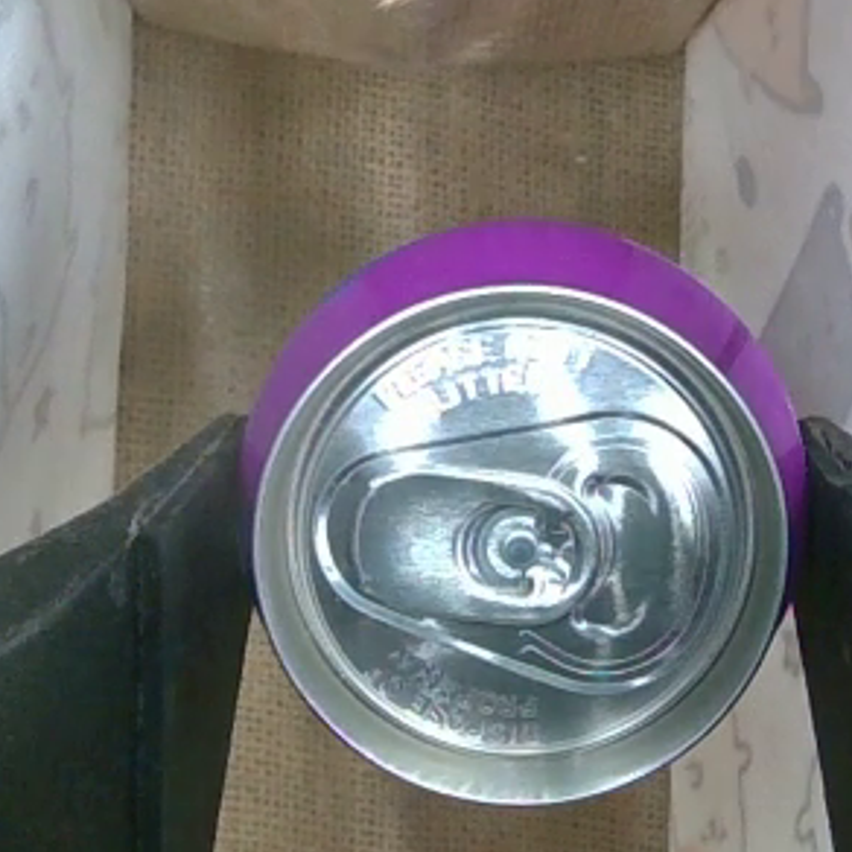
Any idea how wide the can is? About 56mm
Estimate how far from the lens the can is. About 117mm
